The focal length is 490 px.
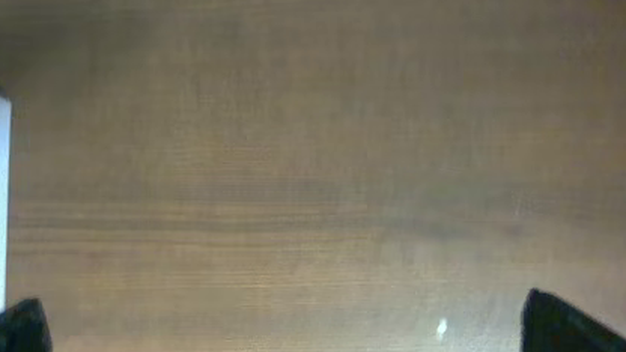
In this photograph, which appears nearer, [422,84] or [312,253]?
[312,253]

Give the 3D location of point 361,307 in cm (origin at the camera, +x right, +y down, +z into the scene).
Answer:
(3.2, 8.8, 33.9)

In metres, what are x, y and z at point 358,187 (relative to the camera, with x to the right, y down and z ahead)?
(0.031, 0.007, 0.350)

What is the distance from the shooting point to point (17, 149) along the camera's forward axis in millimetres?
333

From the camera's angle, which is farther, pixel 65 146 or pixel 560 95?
pixel 560 95

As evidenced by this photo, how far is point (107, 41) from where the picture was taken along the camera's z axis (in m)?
0.349

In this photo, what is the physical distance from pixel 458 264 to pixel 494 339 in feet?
0.175

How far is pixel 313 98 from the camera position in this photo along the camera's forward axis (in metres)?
0.355

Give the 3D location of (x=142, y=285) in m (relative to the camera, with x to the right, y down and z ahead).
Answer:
(-0.117, 0.075, 0.329)

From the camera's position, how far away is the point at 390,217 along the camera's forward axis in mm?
349

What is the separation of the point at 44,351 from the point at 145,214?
0.825 feet

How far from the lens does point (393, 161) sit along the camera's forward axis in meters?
0.354

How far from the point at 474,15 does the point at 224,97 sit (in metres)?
0.198

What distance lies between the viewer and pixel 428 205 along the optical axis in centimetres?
35.2

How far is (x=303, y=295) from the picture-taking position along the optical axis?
0.337 m

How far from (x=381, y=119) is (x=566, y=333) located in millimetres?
279

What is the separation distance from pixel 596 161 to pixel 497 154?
71 mm

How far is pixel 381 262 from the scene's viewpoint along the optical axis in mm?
344

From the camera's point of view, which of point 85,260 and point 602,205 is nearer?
point 85,260

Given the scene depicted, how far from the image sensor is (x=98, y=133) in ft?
1.115

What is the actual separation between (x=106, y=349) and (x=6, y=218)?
0.378 feet
